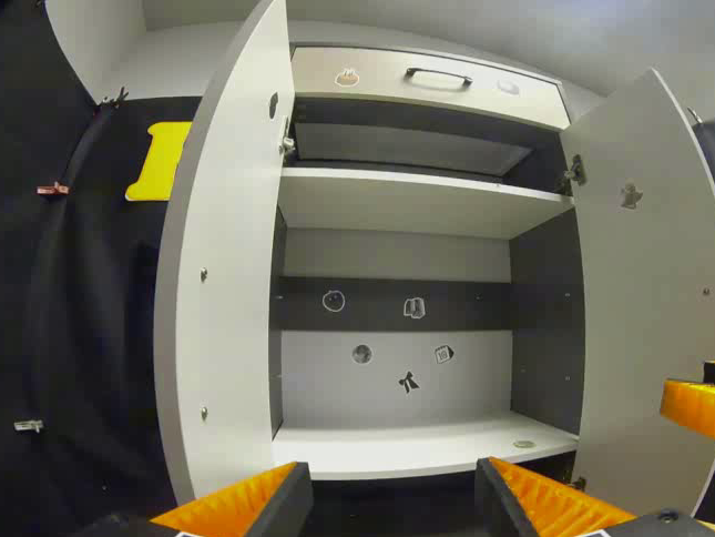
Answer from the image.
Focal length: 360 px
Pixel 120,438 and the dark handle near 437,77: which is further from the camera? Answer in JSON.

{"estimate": "pixel 120,438"}

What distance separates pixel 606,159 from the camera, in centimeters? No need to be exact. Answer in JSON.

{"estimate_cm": 42}

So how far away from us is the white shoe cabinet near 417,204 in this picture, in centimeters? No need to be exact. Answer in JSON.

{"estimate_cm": 60}

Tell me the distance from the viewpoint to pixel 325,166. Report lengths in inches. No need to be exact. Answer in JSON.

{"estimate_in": 31}

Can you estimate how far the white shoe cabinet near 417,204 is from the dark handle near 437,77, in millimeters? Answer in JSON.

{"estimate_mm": 278}

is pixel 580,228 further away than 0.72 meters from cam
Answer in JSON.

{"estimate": false}

